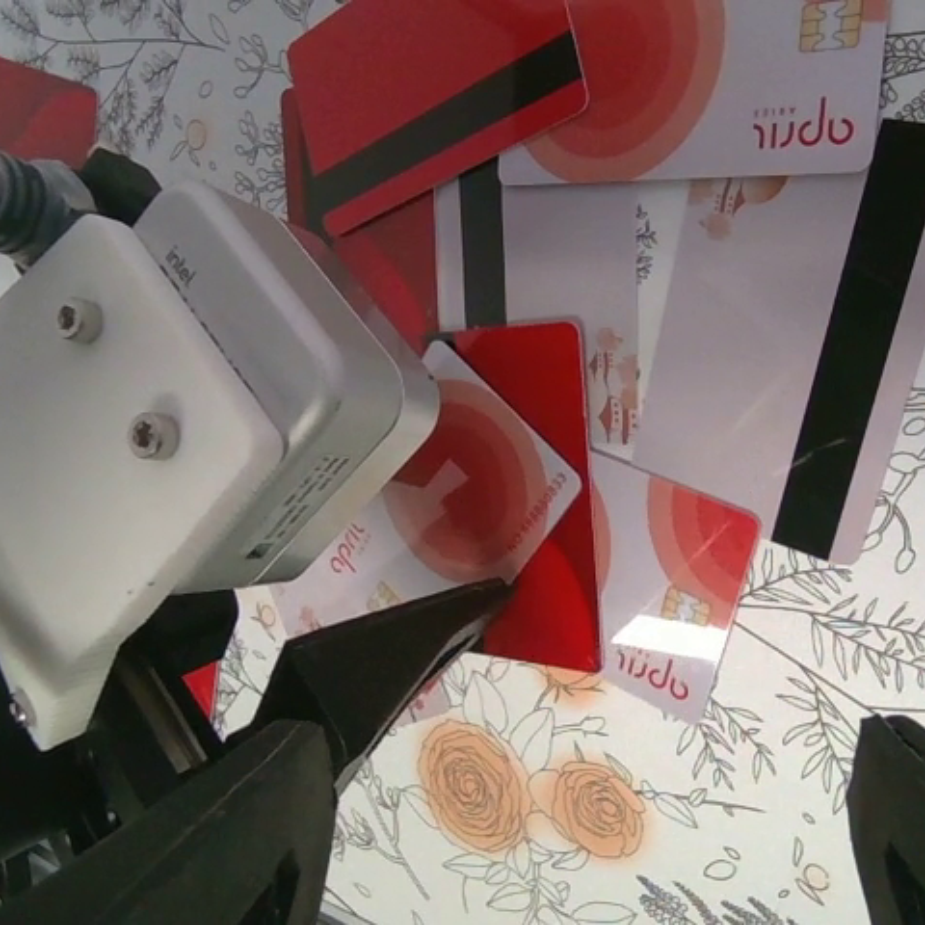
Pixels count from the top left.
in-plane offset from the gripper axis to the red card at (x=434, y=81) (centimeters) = 4.3 left and 7.1 up
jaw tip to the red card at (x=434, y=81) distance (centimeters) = 17.1
